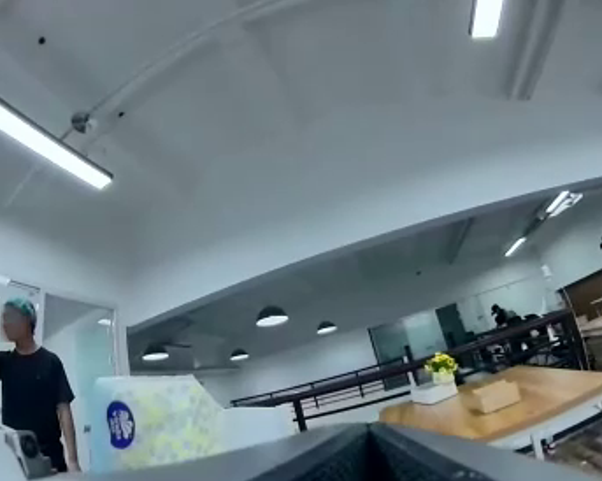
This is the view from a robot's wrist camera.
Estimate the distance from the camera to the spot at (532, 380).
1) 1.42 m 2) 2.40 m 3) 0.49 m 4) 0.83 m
4)
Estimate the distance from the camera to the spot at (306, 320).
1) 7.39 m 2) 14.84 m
1)
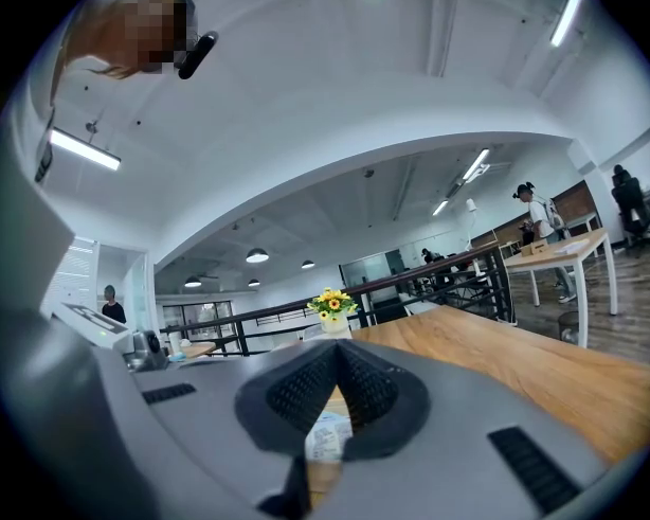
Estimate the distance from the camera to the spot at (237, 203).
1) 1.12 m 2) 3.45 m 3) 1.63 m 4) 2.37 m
3)
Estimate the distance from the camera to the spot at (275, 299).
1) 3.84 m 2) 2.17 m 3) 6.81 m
3)
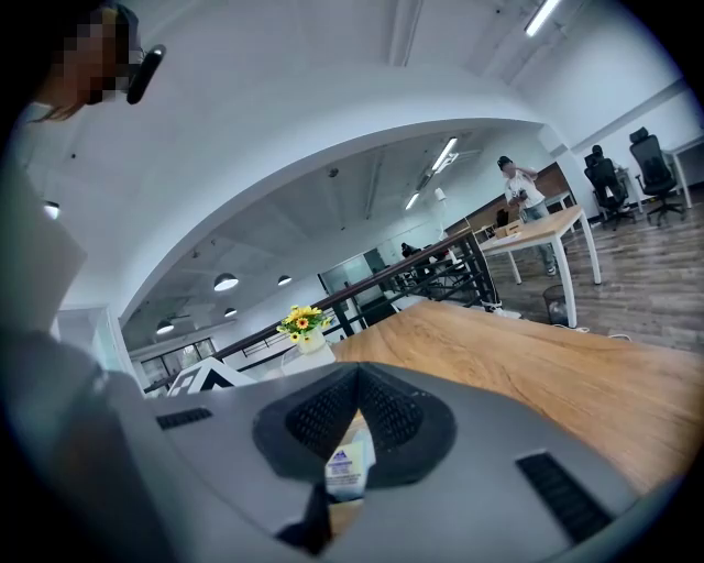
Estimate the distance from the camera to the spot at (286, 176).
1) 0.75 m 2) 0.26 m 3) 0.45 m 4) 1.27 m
4)
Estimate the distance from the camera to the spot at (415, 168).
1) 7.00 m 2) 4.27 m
2)
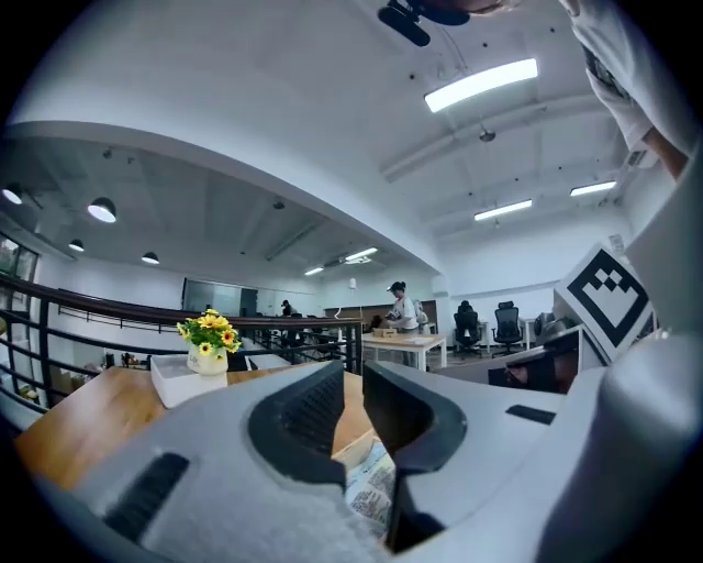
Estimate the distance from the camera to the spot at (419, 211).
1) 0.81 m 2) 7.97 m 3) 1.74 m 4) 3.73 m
4)
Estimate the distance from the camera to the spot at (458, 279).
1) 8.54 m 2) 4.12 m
2)
